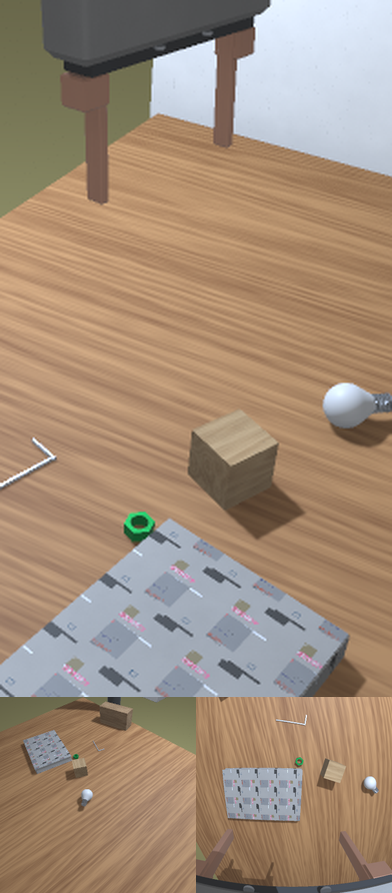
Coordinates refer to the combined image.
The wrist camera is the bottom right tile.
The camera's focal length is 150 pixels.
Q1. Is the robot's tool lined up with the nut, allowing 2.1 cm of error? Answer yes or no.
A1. No.

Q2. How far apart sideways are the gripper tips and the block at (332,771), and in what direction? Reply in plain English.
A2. It comes to 11.4 cm right.

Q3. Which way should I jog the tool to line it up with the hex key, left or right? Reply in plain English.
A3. Right, I think.

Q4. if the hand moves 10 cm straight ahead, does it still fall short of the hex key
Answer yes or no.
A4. Yes.

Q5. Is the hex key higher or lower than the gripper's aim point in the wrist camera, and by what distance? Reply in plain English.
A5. A correction of 14.7 cm up.

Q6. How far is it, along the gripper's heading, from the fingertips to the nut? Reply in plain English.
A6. Roughly 29.0 cm.

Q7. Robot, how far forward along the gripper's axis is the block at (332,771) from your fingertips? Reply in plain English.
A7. The block at (332,771): 25.4 cm.

